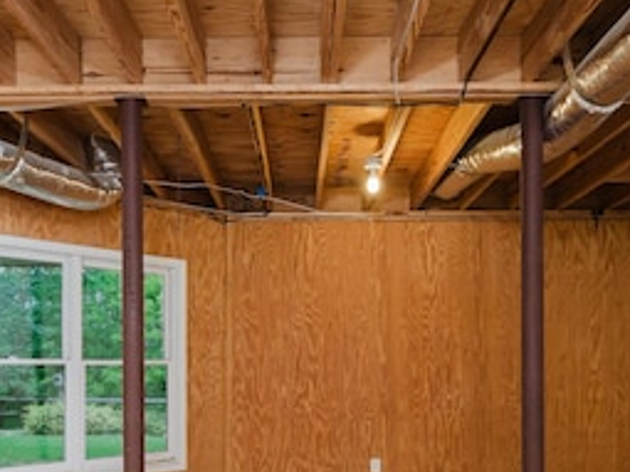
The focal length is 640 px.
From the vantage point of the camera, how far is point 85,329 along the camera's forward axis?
14.2ft

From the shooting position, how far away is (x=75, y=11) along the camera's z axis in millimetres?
2889

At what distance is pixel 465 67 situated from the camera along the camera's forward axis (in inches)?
120

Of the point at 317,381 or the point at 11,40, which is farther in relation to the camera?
the point at 317,381

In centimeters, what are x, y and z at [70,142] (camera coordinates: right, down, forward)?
(-153, -55, 409)

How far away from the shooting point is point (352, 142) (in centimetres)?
429

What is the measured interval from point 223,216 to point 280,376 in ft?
4.47

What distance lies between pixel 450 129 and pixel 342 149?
82 centimetres

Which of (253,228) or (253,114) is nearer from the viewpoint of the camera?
(253,114)

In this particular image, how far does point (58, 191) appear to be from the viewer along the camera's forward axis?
3793 mm

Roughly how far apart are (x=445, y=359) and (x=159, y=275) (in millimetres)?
2340

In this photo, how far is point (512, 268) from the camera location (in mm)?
5204

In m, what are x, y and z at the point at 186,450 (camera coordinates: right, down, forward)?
(-0.98, 1.64, 4.61)

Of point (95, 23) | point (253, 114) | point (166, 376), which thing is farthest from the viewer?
point (166, 376)

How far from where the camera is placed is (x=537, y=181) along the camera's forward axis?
10.1ft

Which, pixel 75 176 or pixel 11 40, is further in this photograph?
pixel 75 176

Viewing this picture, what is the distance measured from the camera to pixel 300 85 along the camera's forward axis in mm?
3055

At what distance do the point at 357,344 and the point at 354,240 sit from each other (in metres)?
0.83

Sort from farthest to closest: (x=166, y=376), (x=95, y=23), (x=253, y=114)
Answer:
(x=166, y=376)
(x=253, y=114)
(x=95, y=23)

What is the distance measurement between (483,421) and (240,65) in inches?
133

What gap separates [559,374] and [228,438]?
106 inches

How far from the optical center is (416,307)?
5138 millimetres

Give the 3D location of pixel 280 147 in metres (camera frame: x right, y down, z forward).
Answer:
(-0.25, -0.56, 4.50)
